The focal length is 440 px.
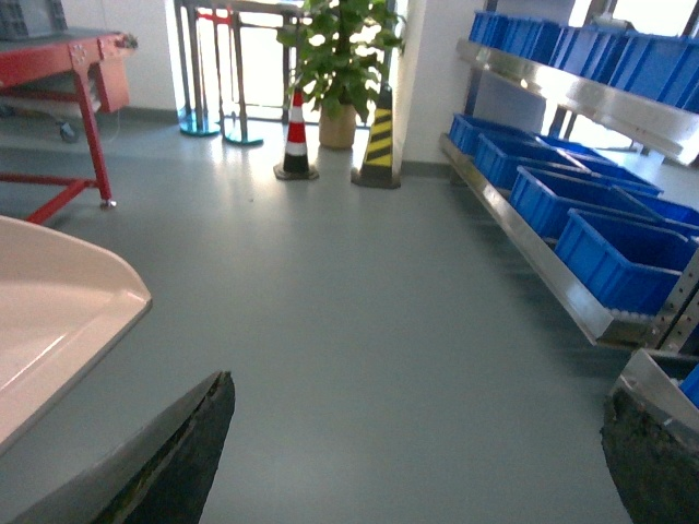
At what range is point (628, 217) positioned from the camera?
166.7 centimetres

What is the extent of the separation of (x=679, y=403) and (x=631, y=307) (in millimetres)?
378

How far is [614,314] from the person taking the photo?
1.273m

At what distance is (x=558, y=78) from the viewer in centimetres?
155.1

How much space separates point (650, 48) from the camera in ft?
3.872

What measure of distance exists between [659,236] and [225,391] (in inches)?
75.91

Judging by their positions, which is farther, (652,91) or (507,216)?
(507,216)

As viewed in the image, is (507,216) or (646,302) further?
(507,216)

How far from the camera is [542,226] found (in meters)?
1.675

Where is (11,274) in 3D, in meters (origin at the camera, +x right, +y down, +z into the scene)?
(-0.222, 0.002, 0.278)

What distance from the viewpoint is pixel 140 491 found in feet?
0.218

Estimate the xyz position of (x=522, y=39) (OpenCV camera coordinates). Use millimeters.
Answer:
(718, -1007, 1874)

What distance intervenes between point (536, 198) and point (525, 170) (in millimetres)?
205

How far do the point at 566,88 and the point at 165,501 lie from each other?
68.93 inches

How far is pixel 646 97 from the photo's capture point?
1178 mm

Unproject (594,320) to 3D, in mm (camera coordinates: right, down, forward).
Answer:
(721, 149, 1316)

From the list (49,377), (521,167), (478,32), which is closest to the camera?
(49,377)

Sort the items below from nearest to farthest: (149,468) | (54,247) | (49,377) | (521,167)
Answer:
(149,468)
(49,377)
(54,247)
(521,167)

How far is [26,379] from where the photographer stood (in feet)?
0.736

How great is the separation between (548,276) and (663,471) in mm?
1612

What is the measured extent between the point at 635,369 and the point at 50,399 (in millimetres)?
1319

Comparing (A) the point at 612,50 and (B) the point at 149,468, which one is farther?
(A) the point at 612,50

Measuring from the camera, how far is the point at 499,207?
1979mm
